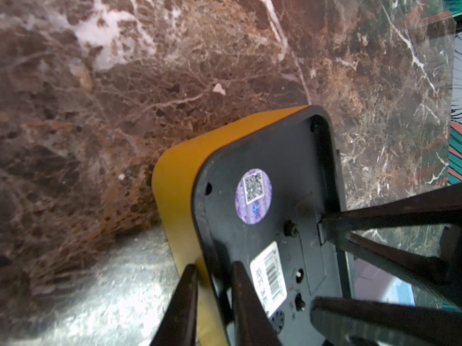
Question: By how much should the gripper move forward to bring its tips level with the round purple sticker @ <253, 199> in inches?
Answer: 0.7 in

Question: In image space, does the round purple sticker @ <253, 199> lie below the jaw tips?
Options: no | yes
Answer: no

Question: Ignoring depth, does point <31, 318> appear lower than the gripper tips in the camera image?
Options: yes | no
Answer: yes

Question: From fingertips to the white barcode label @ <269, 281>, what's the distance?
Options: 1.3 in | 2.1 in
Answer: 1.3 in

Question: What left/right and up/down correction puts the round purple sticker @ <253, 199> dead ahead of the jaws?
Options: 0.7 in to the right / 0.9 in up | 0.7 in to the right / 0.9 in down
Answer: 0.7 in to the right / 0.9 in up

